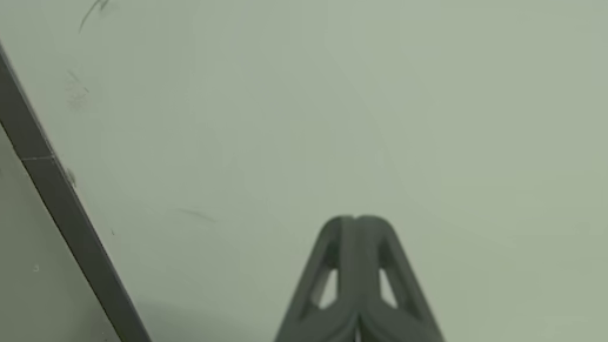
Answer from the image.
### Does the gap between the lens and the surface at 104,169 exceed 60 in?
No

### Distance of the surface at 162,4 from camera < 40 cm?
No

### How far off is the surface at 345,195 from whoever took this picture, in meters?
0.636 m from the camera.

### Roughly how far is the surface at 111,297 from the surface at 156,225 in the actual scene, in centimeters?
Straight line: 15.9 cm.

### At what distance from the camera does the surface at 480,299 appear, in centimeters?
68.2 cm or so.

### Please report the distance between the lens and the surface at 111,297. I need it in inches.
About 31.7 in from the camera.

